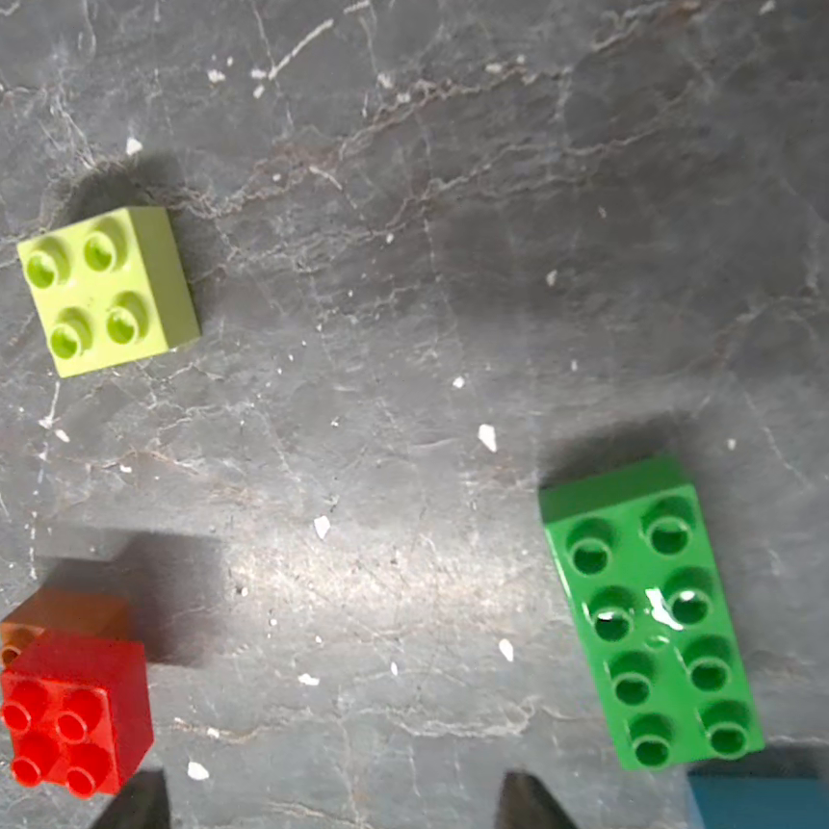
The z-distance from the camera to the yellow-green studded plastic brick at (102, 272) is 15 cm.
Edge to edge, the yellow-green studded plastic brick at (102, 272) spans 4 cm.
